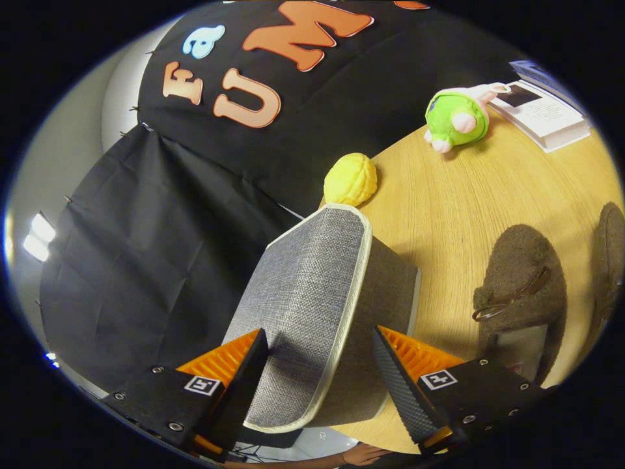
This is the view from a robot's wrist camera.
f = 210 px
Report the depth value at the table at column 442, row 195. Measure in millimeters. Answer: 318 mm
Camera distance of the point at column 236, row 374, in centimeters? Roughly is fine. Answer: 8 cm
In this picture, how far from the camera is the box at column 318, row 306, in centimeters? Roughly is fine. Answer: 16 cm
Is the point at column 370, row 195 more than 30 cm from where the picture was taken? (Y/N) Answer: Y
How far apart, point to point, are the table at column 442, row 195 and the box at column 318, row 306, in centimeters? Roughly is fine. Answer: 31 cm
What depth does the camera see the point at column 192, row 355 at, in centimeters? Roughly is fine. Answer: 70 cm
